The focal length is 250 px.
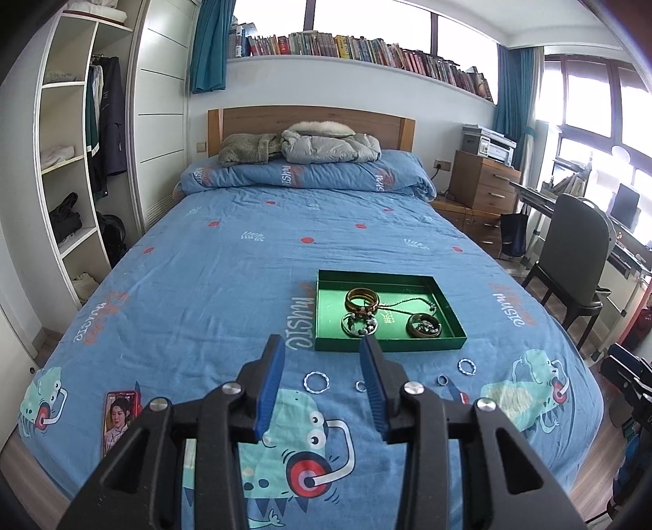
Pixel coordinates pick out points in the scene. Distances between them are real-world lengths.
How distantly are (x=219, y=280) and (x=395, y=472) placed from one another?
548mm

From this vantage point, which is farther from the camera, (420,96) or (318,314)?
(420,96)

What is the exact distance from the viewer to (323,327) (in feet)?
1.566

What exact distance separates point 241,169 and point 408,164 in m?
1.035

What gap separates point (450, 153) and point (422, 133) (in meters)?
0.329

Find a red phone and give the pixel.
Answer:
(118, 415)

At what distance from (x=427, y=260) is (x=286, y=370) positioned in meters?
0.579

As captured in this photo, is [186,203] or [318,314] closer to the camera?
[318,314]

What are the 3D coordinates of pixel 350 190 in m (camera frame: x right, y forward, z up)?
(0.163, 1.393, 0.492)

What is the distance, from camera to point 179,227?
858 millimetres

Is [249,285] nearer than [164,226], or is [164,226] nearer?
[249,285]

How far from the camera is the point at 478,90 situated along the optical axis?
1.419 m

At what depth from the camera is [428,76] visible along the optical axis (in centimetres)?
140.8

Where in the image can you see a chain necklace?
(412, 303)

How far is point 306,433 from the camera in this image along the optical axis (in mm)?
306

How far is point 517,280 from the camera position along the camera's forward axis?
5.458ft

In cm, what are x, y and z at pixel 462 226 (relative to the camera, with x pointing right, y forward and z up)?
(108.7, 170.8, 38.0)

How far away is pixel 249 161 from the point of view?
1.267m

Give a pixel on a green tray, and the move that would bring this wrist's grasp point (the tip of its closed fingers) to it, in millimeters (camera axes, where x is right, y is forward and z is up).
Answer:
(326,280), offset (10, 473, 21)

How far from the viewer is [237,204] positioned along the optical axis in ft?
3.496
